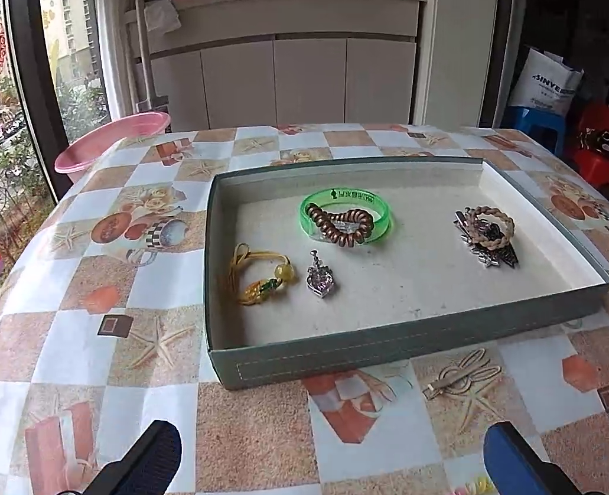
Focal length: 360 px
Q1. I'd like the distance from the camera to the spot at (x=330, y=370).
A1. 197 mm

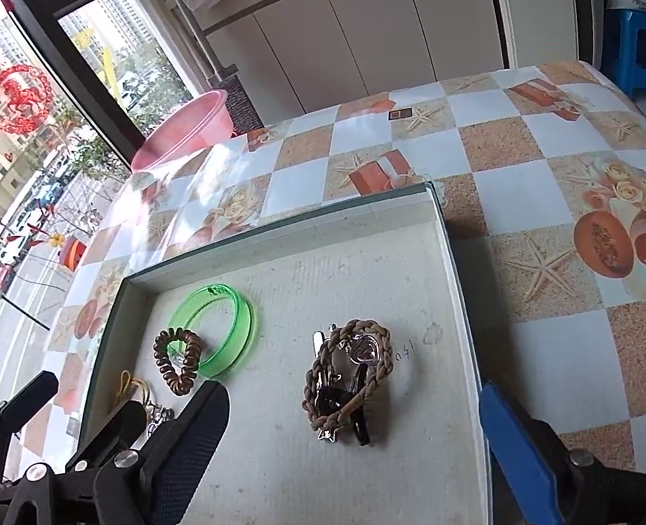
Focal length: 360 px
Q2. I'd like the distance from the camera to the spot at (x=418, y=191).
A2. 224 mm

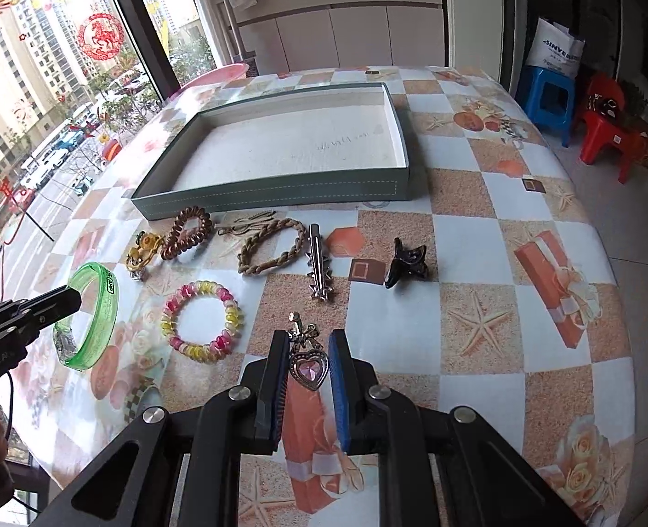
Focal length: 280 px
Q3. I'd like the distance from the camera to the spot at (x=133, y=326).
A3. 206 mm

